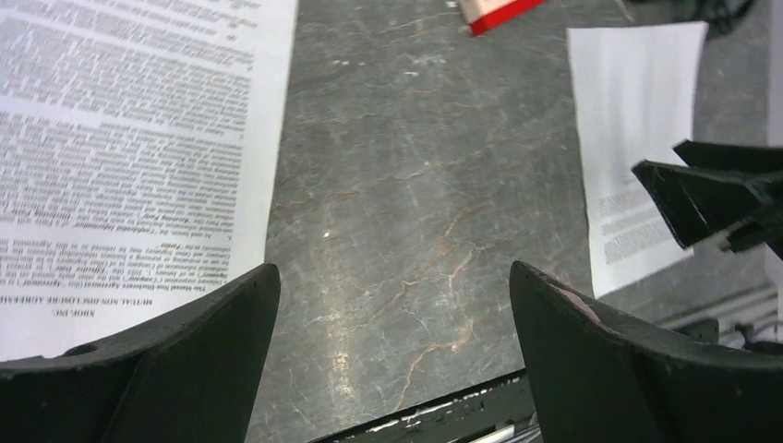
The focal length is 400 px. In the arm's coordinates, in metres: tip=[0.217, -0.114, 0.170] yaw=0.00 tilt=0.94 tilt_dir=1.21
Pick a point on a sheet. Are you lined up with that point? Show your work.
Sheet: at (145, 80)
Going straight down, the gripper lands at: (297, 243)
Gap right in the image ≈ -0.095 m
Gap up in the image ≈ 0.105 m
Image right, in the arm's axes = (cos(yaw), sin(yaw)) = (cos(0.00), sin(0.00)) = (1.000, 0.000)
Image up, in the arm's axes = (-sin(yaw), cos(yaw)) = (0.000, 1.000)
Move = gap right * image right + gap up * image up = -0.095 * (1.000, 0.000) + 0.105 * (0.000, 1.000) = (-0.095, 0.105) m
Goal = tip + move = (0.217, -0.114) + (-0.095, 0.105) = (0.122, -0.009) m
Distance to move = sqrt((-0.095)^2 + 0.105^2) = 0.142 m
Lined up (within 0.02 m)? 0.142 >= 0.02, so no
